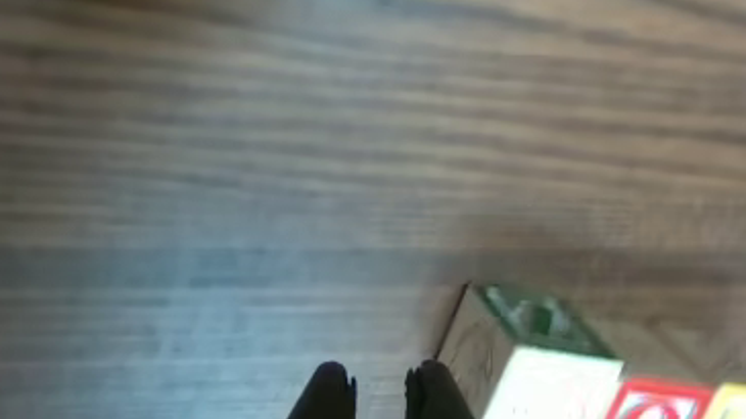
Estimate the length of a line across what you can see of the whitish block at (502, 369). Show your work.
Real span ≈ 4.1 cm
Edges: (445, 344), (602, 413)
Apparent span = √((602 − 445)² + (413 − 344)²) = 171 px
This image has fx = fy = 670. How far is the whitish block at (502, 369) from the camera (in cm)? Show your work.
Distance = focal length × real span / apparent span = 670 × 4.1 / 171 = 16.1 cm
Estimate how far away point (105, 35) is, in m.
0.133
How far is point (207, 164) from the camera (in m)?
0.147
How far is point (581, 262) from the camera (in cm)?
18.0
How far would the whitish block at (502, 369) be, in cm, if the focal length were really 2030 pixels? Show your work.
Distance = focal length × real span / apparent span = 2030 × 4.1 / 171 = 48.7 cm
